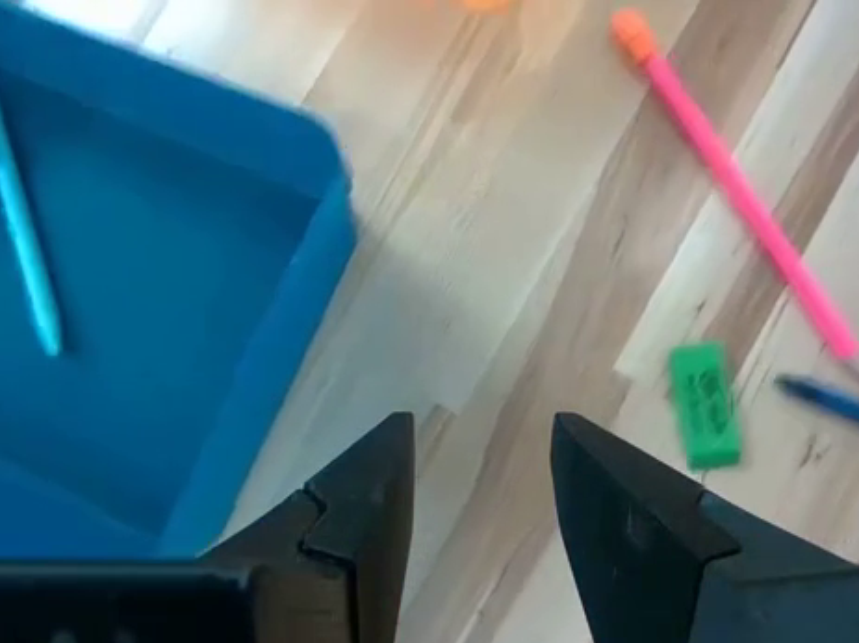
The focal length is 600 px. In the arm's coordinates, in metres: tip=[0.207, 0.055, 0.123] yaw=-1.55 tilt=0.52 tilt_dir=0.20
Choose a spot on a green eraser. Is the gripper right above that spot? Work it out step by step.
Green eraser: pixel (704, 403)
Going straight down, the gripper lands at: (499, 440)
Offset right in the image ~ 0.080 m
Offset up in the image ~ 0.014 m
Image right, in the arm's axes = (cos(yaw), sin(yaw)) = (cos(-1.55), sin(-1.55)) = (0.021, -1.000)
Image up, in the arm's axes = (-sin(yaw), cos(yaw)) = (1.000, 0.021)
Move = offset right * image right + offset up * image up = 0.080 * (0.021, -1.000) + 0.014 * (1.000, 0.021) = (0.016, -0.080) m
New position = tip + move = (0.207, 0.055) + (0.016, -0.080) = (0.223, -0.025) m
Distance to move = sqrt(0.016**2 + (-0.080)**2) = 0.082 m
Lined up (within 0.02 m)? 0.082 >= 0.02, so no
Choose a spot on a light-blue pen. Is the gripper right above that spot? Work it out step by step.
Light-blue pen: pixel (15, 215)
Going straight down, the gripper lands at: (499, 440)
Offset right in the image ~ -0.216 m
Offset up in the image ~ 0.101 m
Image right, in the arm's axes = (cos(yaw), sin(yaw)) = (cos(-1.55), sin(-1.55)) = (0.021, -1.000)
Image up, in the arm's axes = (-sin(yaw), cos(yaw)) = (1.000, 0.021)
Move = offset right * image right + offset up * image up = -0.216 * (0.021, -1.000) + 0.101 * (1.000, 0.021) = (0.096, 0.218) m
New position = tip + move = (0.207, 0.055) + (0.096, 0.218) = (0.303, 0.273) m
Distance to move = sqrt(0.096**2 + 0.218**2) = 0.238 m
Lined up (within 0.02 m)? 0.238 >= 0.02, so no
